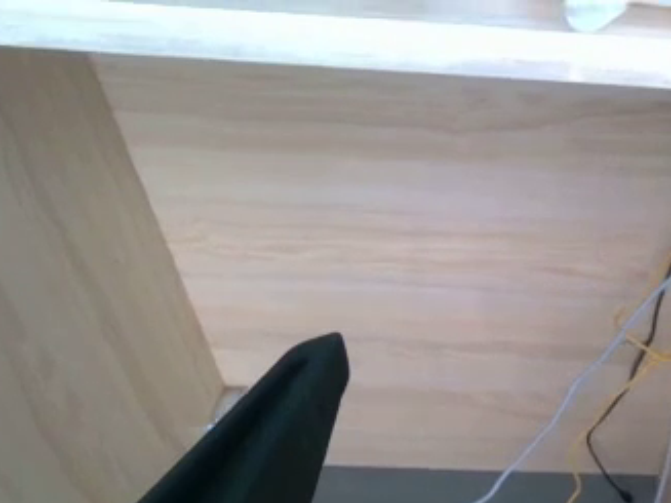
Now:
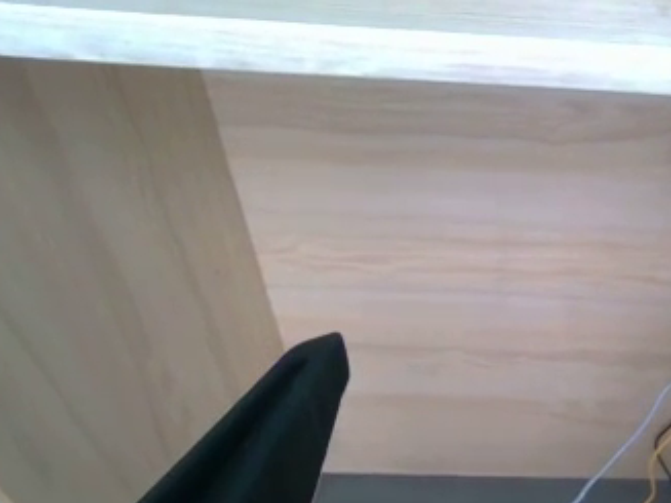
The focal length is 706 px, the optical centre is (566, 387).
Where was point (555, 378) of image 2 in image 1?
[480, 370]
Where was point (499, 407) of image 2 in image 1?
[428, 399]
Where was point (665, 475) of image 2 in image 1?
[598, 469]
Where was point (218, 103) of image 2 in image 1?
[110, 88]
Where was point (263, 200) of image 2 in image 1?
[168, 187]
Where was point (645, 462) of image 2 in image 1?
[571, 456]
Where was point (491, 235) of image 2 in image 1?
[401, 224]
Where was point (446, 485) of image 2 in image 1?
[381, 477]
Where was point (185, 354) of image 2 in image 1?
[71, 340]
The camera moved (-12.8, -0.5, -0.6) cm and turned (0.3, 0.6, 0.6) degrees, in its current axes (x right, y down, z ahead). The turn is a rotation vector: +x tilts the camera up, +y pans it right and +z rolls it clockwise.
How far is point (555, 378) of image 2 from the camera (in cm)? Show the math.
In image 1: (480, 370)
Lens distortion: small
Corrected for the turn = (480, 370) rotated by (-0.3, -0.6, -0.6) degrees = (472, 375)
Shift in x = 472 − 555 = -83 px
Pixels from centre = 472 − 566 = -94 px
Depth = (focal length × move right − pixels from centre × move ahead) / shift = (706 × (-12.8) − (-94) × (-0.6)) / (-83) = (-9036.8 − 56.4) / (-83) = -9093.2 / (-83) = 109.6 cm
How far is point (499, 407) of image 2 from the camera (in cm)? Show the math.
In image 1: (428, 399)
Lens distortion: small
Corrected for the turn = (428, 399) rotated by (-0.3, -0.6, -0.6) degrees = (420, 404)
Shift in x = 420 − 499 = -79 px
Pixels from centre = 420 − 566 = -146 px
Depth = (focal length × move right − pixels from centre × move ahead) / shift = (706 × (-12.8) − (-146) × (-0.6)) / (-79) = (-9036.8 − 87.6) / (-79) = -9124.4 / (-79) = 115.5 cm
